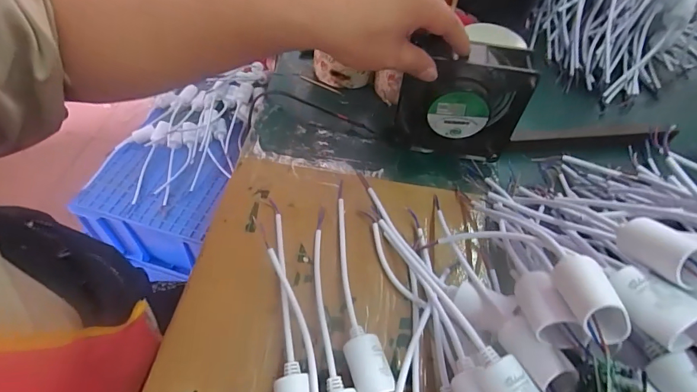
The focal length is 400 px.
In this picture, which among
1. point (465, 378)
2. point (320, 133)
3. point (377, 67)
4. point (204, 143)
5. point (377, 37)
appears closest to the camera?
point (465, 378)

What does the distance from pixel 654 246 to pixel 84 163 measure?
5.505 ft

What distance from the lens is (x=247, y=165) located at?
1.385ft

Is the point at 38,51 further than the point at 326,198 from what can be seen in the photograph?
No

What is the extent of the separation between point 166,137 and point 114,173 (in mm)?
118

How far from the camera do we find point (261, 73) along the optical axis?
2.969 feet

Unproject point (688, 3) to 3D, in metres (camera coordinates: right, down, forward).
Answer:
(0.437, -0.247, 0.517)

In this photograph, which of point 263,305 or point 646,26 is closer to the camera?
point 263,305

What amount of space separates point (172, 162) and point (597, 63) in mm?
739

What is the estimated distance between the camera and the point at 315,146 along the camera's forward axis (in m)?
0.449

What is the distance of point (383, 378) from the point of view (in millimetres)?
278

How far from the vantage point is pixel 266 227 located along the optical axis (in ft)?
1.237

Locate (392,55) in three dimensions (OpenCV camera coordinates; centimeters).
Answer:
(3.5, -11.0, 31.5)

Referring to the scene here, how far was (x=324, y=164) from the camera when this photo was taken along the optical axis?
433mm

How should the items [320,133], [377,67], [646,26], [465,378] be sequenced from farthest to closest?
[646,26] > [320,133] > [377,67] > [465,378]

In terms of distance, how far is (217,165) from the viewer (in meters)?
0.800

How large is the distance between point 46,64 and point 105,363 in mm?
208

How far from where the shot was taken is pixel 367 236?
1.240ft

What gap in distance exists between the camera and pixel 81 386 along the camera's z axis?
0.793ft

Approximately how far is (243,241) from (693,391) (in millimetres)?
324

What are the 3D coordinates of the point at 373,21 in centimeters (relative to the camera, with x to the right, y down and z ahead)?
(1.8, -12.5, 28.8)

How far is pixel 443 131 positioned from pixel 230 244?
0.794ft

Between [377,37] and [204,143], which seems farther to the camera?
[204,143]
